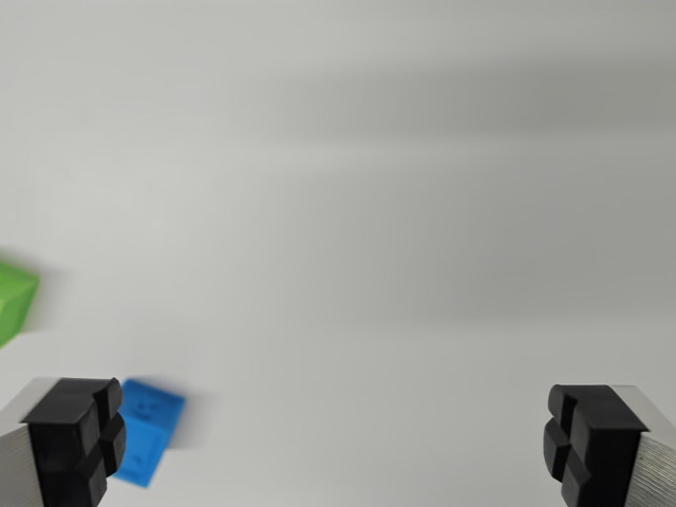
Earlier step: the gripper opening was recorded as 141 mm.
Checking: how far is the pale counter at pixel (349, 263) from my camera right now in m?
0.441 meters.

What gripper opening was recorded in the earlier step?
141 mm

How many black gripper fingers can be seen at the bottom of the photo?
There are two black gripper fingers.

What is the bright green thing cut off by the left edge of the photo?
A green block

For this image, determine the depth of the point at (637, 377). Use m.
0.476 meters.

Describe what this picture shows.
A mostly empty pale surface with a blue block at the lower left, part of a green block at the left edge, and two black gripper fingers in the bottom corners.

